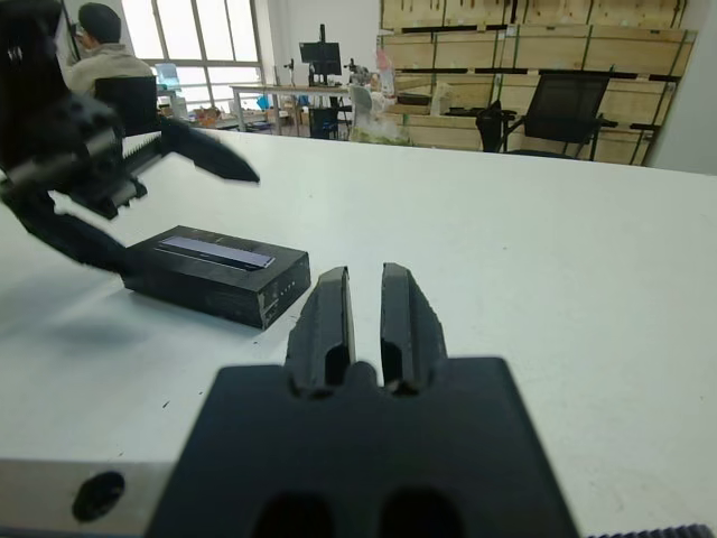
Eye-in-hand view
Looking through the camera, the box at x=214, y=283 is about 19 cm away.
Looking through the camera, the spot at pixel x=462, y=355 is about 17 cm away.
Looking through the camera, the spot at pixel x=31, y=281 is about 23 cm away.
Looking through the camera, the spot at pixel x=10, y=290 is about 22 cm away.
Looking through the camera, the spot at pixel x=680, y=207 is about 38 cm away.
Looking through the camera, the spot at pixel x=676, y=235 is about 31 cm away.
